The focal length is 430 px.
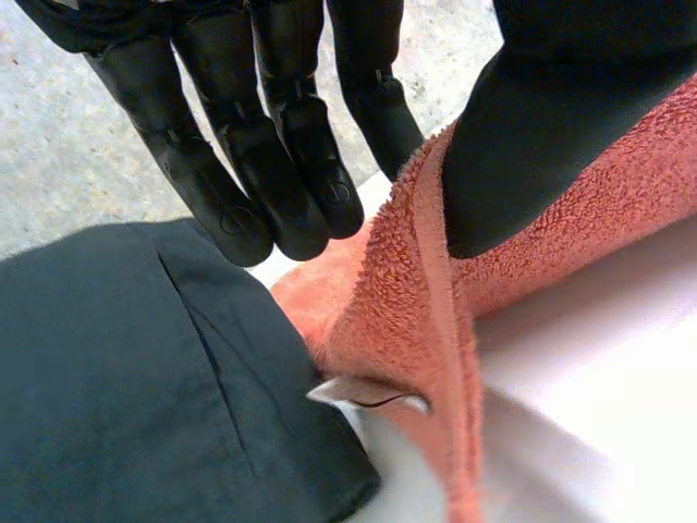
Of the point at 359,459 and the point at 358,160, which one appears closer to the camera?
the point at 359,459

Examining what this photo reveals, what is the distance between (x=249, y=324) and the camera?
24.0 centimetres

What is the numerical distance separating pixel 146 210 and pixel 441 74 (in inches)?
20.26

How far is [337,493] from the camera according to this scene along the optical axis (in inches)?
7.45

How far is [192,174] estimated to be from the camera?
12.0 cm

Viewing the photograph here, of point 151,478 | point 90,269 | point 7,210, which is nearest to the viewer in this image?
point 151,478

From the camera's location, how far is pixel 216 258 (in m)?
0.274

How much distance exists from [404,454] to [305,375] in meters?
0.063

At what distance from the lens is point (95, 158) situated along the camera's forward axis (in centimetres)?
55.5

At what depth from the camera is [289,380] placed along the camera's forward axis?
220mm

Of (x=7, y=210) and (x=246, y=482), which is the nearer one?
(x=246, y=482)

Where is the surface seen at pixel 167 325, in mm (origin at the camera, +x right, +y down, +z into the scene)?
(-94, 31, 220)

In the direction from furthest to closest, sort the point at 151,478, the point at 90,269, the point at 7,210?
the point at 7,210 > the point at 90,269 > the point at 151,478

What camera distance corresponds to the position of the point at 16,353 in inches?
7.84

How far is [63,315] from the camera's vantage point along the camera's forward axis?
21.5 centimetres

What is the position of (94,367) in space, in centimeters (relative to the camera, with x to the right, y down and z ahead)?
(-12.0, 4.8, 19.9)

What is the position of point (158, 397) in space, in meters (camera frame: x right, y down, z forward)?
(-0.089, 0.061, 0.198)

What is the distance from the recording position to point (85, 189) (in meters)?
0.558

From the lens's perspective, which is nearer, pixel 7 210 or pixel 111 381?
pixel 111 381

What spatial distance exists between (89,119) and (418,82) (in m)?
0.487

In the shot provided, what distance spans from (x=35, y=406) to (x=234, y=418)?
0.086m

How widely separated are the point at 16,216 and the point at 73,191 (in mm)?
74

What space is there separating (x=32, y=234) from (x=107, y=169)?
0.416 feet
